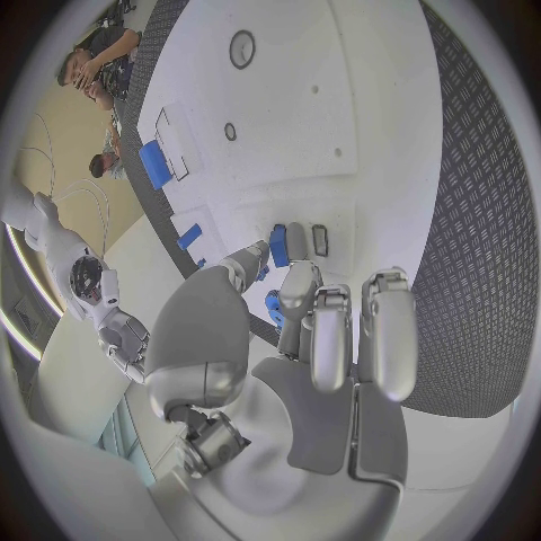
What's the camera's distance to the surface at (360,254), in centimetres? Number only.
10.4
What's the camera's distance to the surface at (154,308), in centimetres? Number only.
124.1
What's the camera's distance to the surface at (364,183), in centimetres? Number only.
7.5
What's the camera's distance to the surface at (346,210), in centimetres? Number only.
9.0
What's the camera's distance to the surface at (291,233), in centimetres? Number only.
11.8
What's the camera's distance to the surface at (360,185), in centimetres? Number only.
7.7
